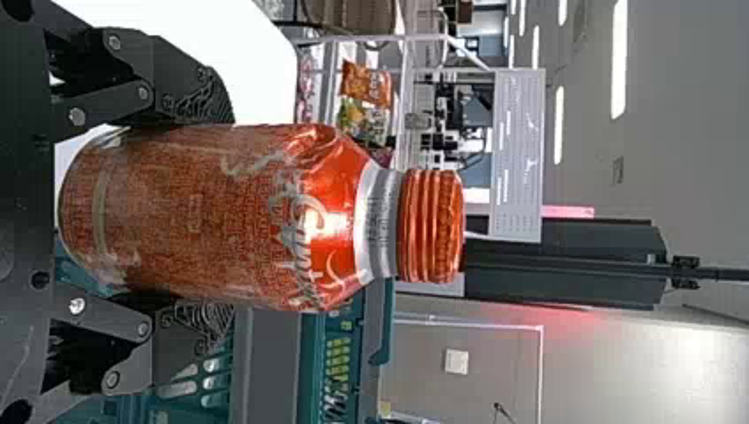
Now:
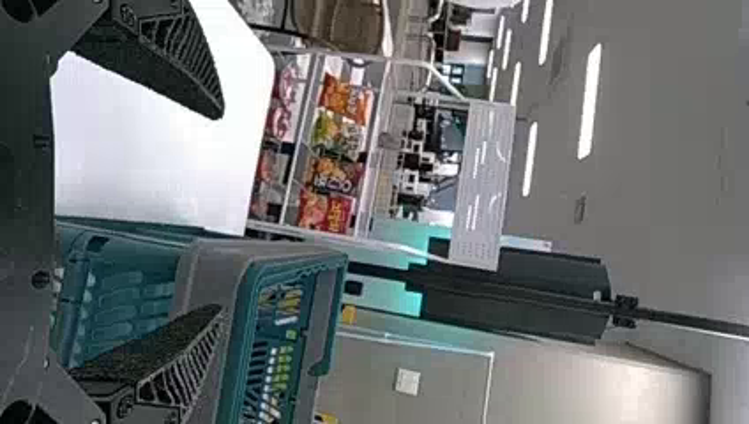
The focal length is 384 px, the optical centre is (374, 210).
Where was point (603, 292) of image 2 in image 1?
[658, 254]
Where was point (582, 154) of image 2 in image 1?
[615, 113]
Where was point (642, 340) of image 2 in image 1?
[700, 300]
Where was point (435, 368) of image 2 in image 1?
[483, 346]
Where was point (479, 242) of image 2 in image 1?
[519, 216]
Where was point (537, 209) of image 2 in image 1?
[573, 175]
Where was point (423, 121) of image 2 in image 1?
[442, 99]
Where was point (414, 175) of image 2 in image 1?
[439, 155]
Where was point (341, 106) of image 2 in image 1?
[363, 92]
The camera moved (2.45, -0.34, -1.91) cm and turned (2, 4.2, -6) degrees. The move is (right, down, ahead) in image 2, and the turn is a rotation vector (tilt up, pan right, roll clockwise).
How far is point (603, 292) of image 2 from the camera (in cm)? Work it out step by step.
Match in image 1: (658, 254)
Lens distortion: small
Without the rotation = (658, 254) rotated by (-2, -4.2, 6) degrees = (612, 292)
Parallax in x = 612 − 603 = 9 px, too small to triangulate
Depth ≈ 143.8 cm
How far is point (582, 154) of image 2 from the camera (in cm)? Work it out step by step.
Match in image 1: (615, 113)
Lens distortion: small
Without the rotation = (615, 113) rotated by (-2, -4.2, 6) degrees = (584, 154)
Parallax in x = 584 − 582 = 2 px, too small to triangulate
Depth ≈ 421.2 cm
